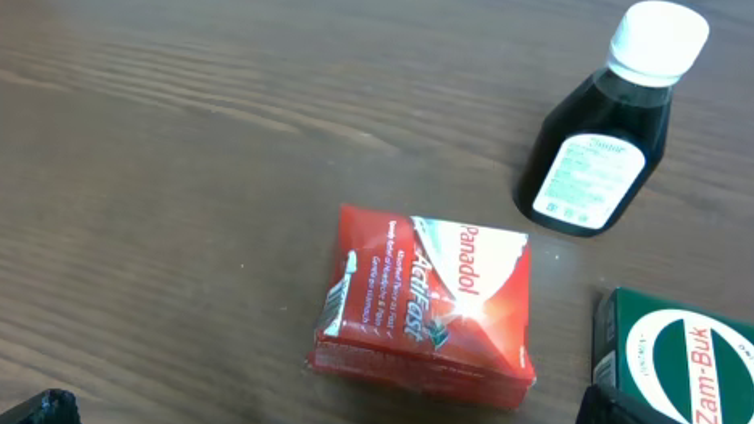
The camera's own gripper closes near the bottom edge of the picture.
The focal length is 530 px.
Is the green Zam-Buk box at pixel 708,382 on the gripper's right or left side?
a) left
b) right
b

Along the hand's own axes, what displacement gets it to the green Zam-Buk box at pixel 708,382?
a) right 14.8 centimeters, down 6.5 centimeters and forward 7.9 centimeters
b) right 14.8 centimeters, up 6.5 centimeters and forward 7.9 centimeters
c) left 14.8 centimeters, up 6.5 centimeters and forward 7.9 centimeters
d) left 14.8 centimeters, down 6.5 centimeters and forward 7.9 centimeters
a

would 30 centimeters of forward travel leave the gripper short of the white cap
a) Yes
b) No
b

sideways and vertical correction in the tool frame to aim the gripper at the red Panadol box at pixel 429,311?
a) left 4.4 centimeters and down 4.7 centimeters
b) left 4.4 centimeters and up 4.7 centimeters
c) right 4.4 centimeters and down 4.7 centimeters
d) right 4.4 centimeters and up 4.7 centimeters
c

